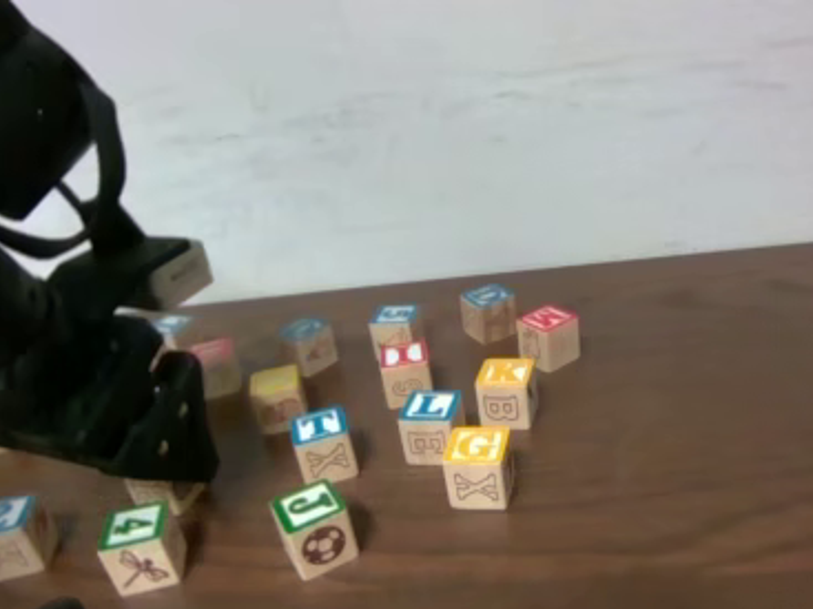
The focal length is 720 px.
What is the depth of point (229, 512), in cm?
38.8
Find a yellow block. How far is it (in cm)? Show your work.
Pixel: (479, 441)
Edges: (446, 446), (506, 446)
Span in pixels = 506 − 446 = 60 px
Physical span ≈ 3.0 cm
Distance = focal length × physical span ÷ span in pixels = 720 × 3.0 ÷ 60 = 36.0 cm
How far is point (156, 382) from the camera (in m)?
0.340
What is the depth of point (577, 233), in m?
0.592
